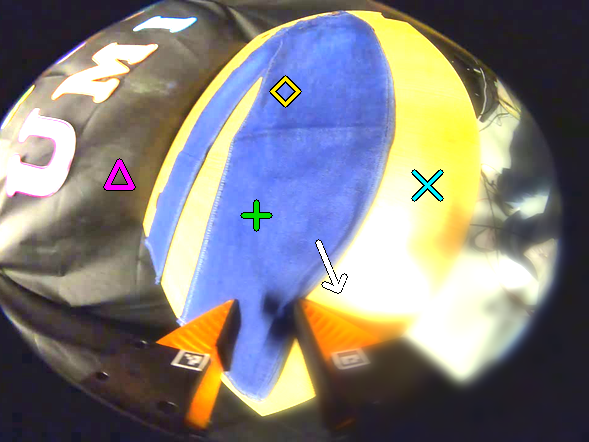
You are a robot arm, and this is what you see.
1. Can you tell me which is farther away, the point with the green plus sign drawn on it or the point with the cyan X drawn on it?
the point with the green plus sign drawn on it
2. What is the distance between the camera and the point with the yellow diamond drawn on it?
20.2 centimeters
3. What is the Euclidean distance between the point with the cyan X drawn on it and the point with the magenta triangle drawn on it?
76.0 centimeters
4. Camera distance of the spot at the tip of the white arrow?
12.4 centimeters
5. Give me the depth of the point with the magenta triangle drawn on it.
44.6 centimeters
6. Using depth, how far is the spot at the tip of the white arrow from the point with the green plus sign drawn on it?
11.0 centimeters
